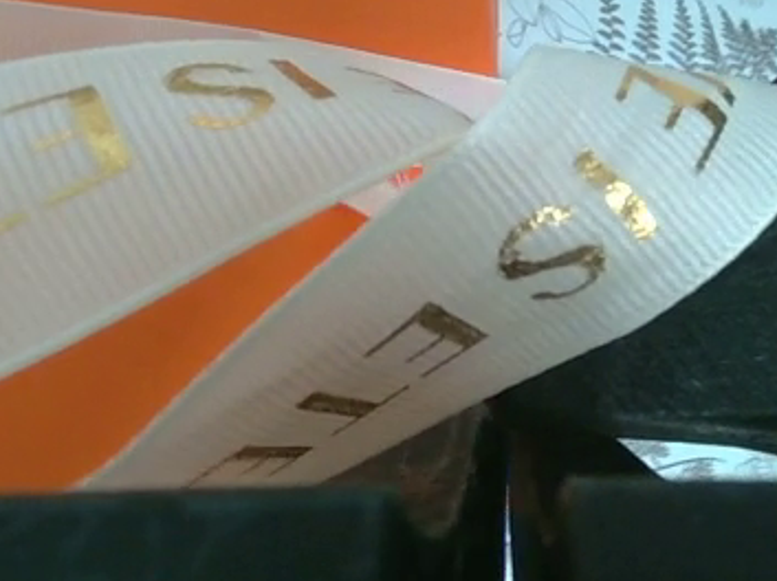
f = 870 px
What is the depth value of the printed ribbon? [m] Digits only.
0.071

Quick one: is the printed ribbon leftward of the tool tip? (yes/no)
Yes

